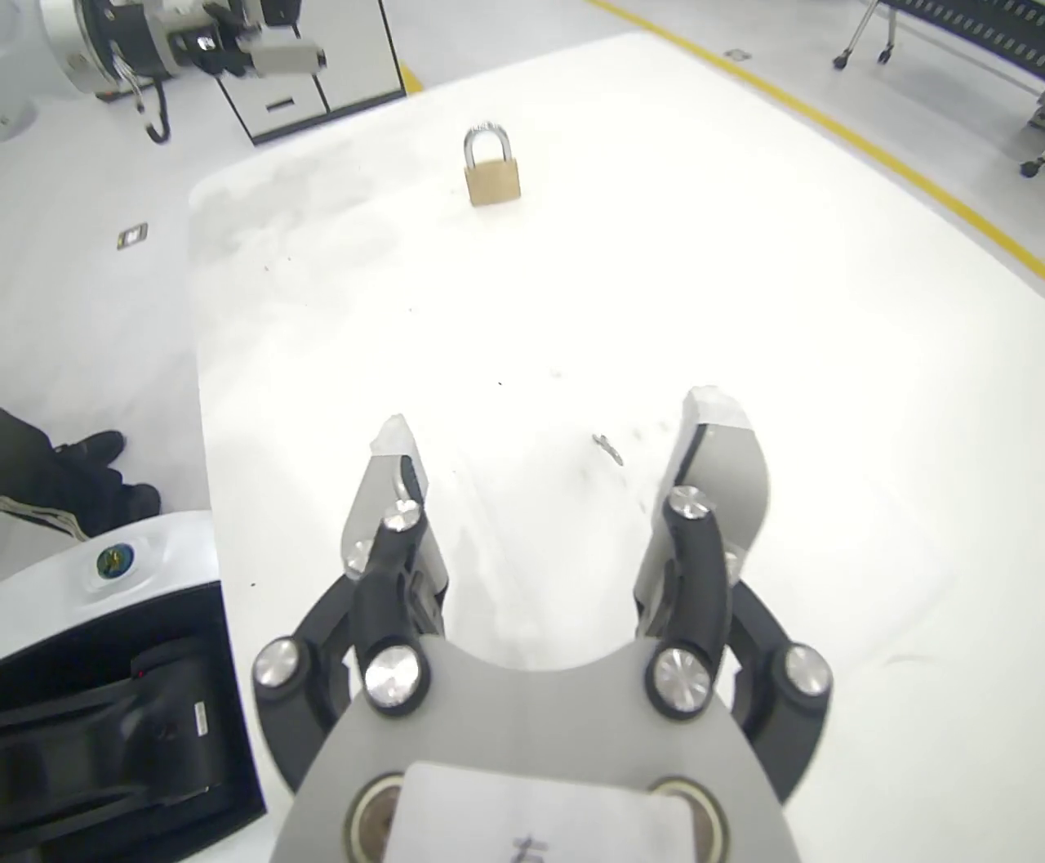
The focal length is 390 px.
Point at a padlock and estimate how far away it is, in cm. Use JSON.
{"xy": [491, 181], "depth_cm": 32.8}
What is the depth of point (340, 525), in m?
0.218
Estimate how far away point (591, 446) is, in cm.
22.9
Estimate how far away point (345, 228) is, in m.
0.350
